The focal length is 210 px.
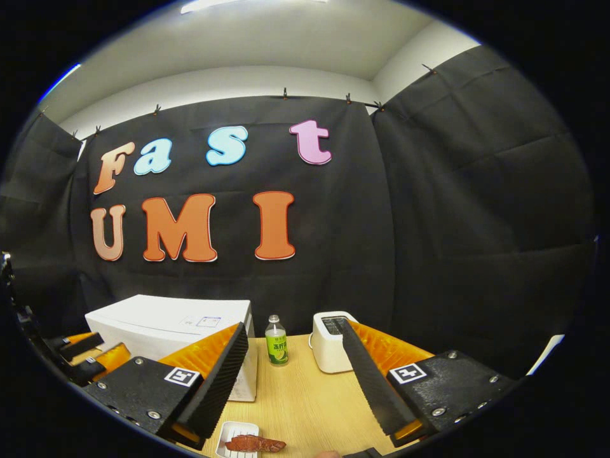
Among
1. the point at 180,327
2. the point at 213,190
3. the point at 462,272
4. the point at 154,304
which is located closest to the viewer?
the point at 180,327

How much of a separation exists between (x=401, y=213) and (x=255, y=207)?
0.671 metres

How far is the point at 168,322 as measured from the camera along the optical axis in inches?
13.47

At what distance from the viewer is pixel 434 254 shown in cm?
71.1

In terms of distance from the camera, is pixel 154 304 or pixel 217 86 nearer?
pixel 154 304

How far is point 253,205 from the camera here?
0.801 meters

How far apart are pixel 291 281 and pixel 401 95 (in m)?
1.264

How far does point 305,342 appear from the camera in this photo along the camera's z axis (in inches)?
26.08

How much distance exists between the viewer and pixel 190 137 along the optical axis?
77.3cm

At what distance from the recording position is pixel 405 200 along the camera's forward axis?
881 mm

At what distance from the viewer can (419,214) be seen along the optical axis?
798 millimetres

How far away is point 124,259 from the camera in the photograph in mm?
667

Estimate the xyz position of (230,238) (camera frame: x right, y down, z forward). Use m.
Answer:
(-0.297, 0.041, 0.772)

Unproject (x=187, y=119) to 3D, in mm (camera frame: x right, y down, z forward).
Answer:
(-592, -649, 774)

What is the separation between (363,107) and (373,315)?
1.289 meters

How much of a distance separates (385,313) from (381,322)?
52mm

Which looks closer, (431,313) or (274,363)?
(274,363)

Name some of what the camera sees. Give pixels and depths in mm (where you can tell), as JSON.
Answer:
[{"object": "food", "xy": [255, 444]}, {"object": "green bottle", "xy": [276, 348], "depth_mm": 494}, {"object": "white tray", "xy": [232, 432]}]
